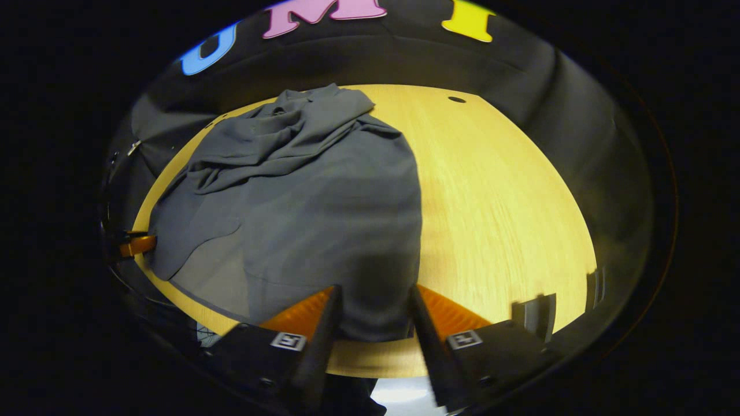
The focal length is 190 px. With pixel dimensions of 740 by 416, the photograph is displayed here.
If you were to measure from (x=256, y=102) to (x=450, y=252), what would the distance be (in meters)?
0.83

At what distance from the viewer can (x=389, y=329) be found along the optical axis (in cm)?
11.9

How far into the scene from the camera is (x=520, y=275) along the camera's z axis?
0.14 meters

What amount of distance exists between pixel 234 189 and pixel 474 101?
25.93 inches

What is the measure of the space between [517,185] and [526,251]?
0.12 meters

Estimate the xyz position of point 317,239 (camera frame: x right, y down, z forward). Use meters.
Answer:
(-0.051, 0.028, 0.169)

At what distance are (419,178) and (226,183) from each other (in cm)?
28.2

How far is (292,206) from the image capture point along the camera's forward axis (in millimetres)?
195

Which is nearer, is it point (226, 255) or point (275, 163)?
point (226, 255)

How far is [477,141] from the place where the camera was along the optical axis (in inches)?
10.60

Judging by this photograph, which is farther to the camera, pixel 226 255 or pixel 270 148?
pixel 270 148

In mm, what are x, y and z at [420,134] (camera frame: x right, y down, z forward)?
(83, -151, 280)

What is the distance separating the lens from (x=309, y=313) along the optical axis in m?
0.09

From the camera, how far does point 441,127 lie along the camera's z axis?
29.6cm

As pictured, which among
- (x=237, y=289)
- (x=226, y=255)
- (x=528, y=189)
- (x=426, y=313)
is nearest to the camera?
(x=426, y=313)

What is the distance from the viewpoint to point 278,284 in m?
0.14

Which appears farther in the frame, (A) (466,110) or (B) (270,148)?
(A) (466,110)

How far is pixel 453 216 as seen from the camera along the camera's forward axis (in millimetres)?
181

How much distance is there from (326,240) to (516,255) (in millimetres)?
199

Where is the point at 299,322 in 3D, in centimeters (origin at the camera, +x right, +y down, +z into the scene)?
(-3.9, 6.8, 8.0)

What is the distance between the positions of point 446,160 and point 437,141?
5.8 centimetres

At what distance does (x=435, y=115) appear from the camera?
32.9cm

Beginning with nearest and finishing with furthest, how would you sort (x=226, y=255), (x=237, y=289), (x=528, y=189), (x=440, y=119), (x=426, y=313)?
(x=426, y=313) < (x=237, y=289) < (x=226, y=255) < (x=528, y=189) < (x=440, y=119)
